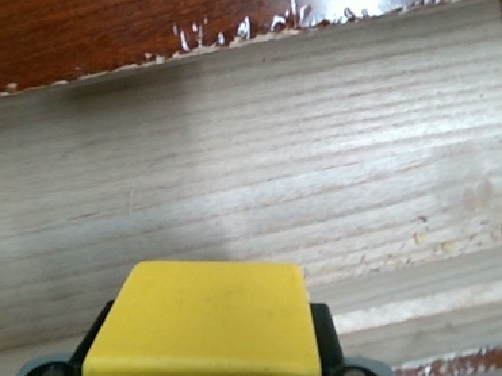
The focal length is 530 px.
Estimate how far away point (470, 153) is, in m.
0.252
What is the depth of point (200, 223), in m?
0.252
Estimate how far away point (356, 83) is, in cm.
25.0
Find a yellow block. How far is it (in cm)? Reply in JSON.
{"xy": [202, 368], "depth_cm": 10.6}
